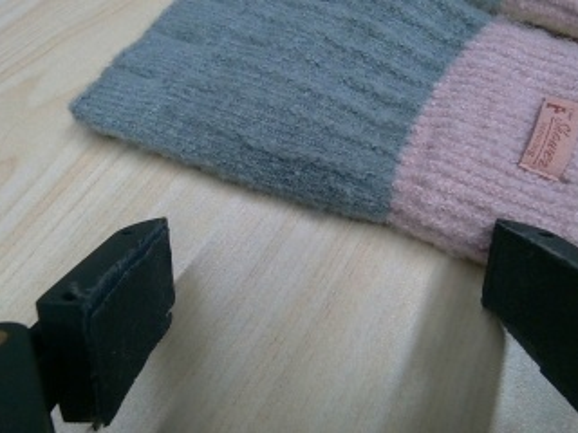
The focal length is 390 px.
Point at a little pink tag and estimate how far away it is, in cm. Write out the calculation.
Pixel: (546, 159)
Edge pixels: (536, 130), (573, 144)
Size in the image = √((573 − 536)² + (144 − 130)²) = 40 px
Physical size ≈ 1.1 cm
Depth = focal length × physical size ÷ size in the image = 390 × 1.1 ÷ 40 = 10.7 cm
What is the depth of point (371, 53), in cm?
13.1
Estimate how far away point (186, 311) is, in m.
0.102
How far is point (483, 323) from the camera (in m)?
0.101
